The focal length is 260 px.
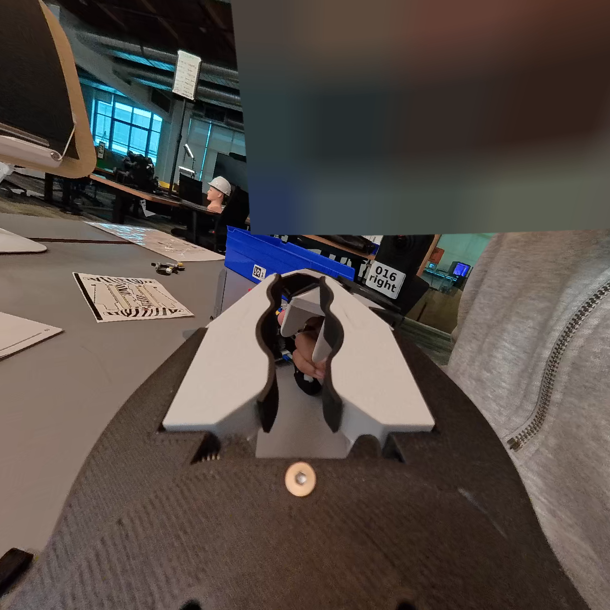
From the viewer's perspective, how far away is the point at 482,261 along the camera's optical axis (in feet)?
0.803

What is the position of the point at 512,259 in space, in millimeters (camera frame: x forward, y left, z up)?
(202, -164, 36)

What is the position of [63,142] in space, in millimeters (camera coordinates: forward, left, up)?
(355, 335, 226)

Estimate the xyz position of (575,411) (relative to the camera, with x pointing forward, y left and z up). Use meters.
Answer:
(0.123, -0.130, -0.051)

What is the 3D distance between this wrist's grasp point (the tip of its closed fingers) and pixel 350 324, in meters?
0.061

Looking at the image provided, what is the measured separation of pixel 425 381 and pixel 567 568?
126mm

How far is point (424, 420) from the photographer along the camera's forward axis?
6.5 centimetres

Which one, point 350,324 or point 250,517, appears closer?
point 250,517

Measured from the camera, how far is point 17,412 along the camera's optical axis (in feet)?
0.517

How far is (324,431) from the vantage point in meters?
0.228

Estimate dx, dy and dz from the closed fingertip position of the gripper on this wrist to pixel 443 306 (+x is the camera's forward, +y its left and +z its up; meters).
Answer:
(4.237, -2.379, -0.044)

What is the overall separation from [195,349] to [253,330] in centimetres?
2.0

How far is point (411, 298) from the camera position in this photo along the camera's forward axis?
2.147 meters

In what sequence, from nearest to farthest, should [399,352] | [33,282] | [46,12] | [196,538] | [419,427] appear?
[196,538], [419,427], [399,352], [33,282], [46,12]

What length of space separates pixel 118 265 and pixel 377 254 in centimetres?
42.9

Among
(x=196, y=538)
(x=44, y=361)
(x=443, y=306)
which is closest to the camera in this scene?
(x=196, y=538)

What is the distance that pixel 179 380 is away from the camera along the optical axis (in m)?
0.075

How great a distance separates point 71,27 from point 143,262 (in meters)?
7.812

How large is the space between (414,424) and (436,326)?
4.883 meters

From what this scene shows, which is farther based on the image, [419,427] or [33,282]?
[33,282]

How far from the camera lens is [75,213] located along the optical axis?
3597 mm

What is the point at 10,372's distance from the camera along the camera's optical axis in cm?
18.1

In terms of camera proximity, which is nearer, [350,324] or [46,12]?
[350,324]

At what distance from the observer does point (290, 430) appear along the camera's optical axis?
0.217 m

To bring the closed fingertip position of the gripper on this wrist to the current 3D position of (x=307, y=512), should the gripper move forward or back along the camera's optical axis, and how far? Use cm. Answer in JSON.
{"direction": "back", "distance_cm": 10.7}

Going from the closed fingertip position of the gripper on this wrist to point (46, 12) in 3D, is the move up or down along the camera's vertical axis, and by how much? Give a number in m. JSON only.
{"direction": "up", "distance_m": 0.389}

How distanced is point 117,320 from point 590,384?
14.88 inches
